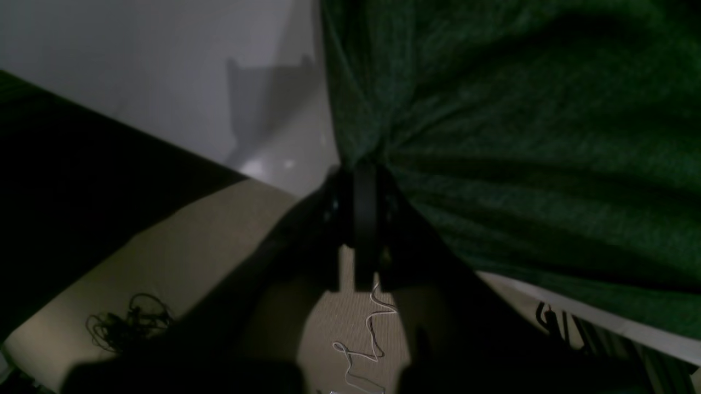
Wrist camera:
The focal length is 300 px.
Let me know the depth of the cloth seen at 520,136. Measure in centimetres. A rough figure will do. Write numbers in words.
twelve centimetres
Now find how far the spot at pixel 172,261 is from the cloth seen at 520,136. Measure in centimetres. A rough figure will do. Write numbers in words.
one hundred forty-eight centimetres
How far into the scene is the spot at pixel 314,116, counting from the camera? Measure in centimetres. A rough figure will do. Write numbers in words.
twelve centimetres
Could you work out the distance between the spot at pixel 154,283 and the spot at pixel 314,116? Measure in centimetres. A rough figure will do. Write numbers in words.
one hundred sixty centimetres
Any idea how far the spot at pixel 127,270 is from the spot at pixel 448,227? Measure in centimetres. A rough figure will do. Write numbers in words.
one hundred seventy centimetres
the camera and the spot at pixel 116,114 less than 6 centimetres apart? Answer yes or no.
no
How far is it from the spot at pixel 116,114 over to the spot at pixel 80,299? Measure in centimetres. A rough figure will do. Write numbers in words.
two hundred seven centimetres
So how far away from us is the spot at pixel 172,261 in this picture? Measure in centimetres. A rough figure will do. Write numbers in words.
one hundred twenty-eight centimetres
